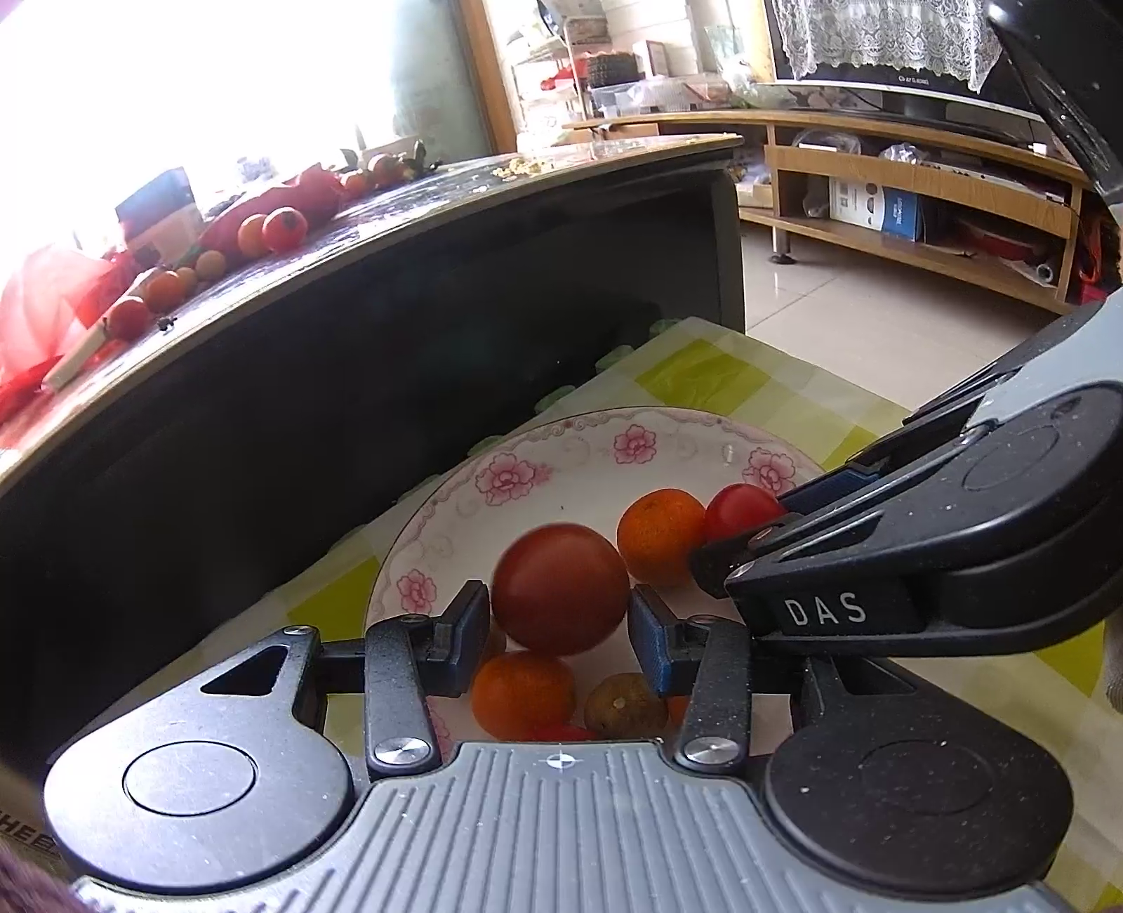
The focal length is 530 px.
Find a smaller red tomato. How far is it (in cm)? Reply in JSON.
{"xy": [741, 510], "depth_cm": 16.7}
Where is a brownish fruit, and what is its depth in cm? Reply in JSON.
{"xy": [625, 706], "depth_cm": 14.5}
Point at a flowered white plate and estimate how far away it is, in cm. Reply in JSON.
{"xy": [562, 436], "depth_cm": 23.9}
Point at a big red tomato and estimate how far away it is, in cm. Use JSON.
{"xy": [560, 588], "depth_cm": 13.9}
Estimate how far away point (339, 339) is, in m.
0.211
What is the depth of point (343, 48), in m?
1.775
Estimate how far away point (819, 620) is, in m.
0.081
